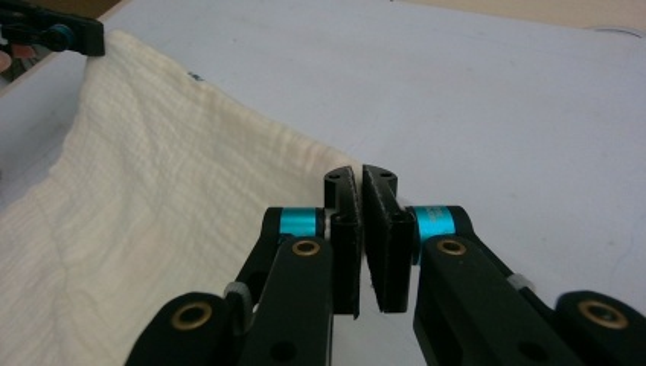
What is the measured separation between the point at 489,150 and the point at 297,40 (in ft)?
0.615

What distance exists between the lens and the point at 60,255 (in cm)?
22.6

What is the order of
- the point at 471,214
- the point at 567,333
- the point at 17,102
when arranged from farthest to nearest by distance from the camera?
the point at 17,102 > the point at 471,214 > the point at 567,333

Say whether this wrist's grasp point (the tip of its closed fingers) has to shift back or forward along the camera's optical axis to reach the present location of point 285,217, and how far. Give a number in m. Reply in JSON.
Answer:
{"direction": "back", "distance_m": 0.028}

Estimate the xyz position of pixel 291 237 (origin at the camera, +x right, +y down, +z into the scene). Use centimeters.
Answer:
(-0.7, 1.2, 7.4)

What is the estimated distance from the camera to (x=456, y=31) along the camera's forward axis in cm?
23.0

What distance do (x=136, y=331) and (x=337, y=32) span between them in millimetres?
251

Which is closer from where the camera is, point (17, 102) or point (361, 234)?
point (361, 234)

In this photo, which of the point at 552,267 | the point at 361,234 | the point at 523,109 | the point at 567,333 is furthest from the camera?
the point at 523,109

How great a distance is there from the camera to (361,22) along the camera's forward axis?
0.269 metres

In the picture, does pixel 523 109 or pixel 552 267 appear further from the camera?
pixel 523 109

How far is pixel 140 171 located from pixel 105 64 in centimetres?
9.8

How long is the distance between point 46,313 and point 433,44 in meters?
0.304

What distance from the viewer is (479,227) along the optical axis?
152 millimetres

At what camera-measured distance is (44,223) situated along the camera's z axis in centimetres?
25.1

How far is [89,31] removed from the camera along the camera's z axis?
24.6cm

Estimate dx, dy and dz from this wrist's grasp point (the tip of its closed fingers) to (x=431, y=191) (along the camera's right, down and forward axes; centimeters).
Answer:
(4.7, -0.2, 5.7)

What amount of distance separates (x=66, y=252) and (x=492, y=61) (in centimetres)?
30.8

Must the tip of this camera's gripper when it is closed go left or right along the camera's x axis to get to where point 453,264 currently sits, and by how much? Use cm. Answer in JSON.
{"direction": "right", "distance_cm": 1.6}

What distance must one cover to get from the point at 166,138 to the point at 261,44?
4.86 inches

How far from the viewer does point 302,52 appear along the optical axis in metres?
0.272

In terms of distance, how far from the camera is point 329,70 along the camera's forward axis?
9.75 inches

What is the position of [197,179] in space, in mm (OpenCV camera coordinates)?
(-82, -2, 216)

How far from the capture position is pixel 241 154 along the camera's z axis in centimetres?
20.3

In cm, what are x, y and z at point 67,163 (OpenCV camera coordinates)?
(-21.8, -1.6, 28.2)

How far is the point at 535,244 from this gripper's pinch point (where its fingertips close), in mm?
90

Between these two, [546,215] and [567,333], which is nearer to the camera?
[567,333]
